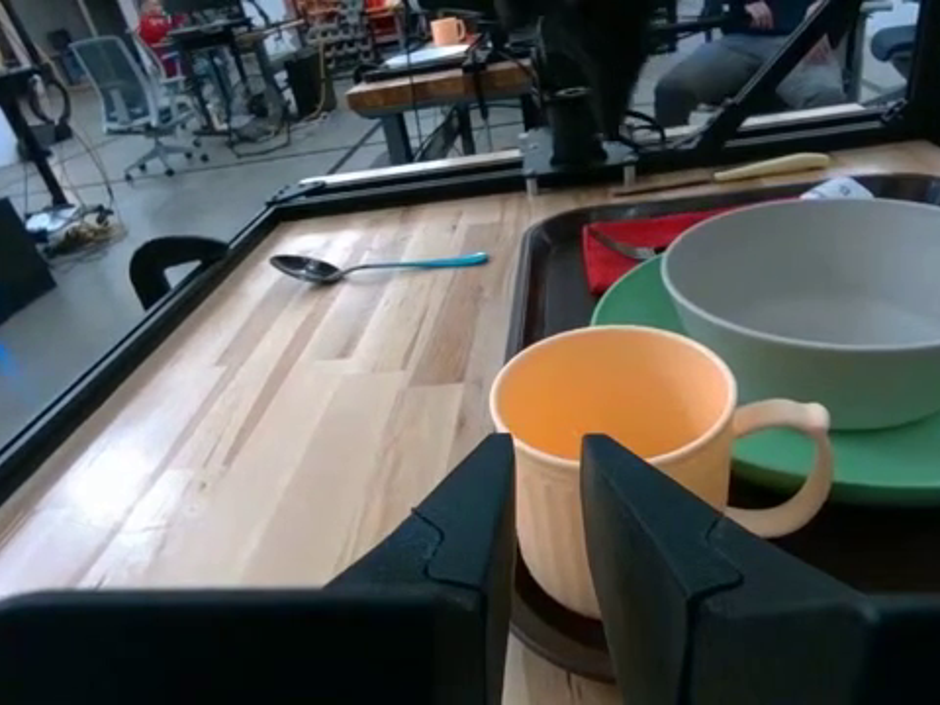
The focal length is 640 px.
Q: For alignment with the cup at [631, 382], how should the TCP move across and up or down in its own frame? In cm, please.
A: It's 4.3 centimetres right and 4.1 centimetres down in the gripper's frame.
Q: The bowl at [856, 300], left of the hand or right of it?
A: Right, I think.
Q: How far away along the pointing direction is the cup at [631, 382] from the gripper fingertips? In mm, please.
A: Around 141 millimetres forward.
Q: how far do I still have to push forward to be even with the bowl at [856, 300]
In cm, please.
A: Around 26.7 centimetres to go.
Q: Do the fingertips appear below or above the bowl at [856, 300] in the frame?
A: In the frame, the fingertips are below the bowl at [856, 300].
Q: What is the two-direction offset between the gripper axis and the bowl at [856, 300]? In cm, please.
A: Shift 20.2 centimetres right and 4.0 centimetres down.
